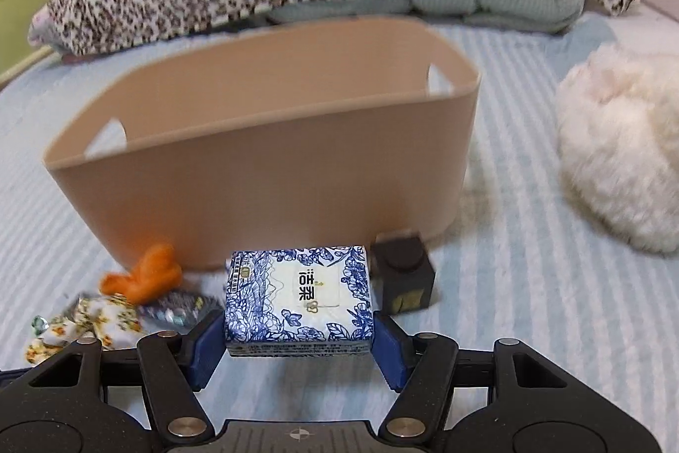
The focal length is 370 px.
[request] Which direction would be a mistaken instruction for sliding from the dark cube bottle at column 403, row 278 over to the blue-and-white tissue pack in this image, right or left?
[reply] Right.
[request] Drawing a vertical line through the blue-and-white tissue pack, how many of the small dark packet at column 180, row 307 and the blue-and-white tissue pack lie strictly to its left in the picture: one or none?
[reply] One.
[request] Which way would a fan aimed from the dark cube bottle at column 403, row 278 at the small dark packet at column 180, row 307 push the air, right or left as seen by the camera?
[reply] Left.
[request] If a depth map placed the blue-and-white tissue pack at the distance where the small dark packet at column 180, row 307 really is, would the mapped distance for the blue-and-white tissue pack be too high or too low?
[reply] Too high.
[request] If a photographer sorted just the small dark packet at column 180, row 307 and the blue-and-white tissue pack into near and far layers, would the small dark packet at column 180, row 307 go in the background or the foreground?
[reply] The background.
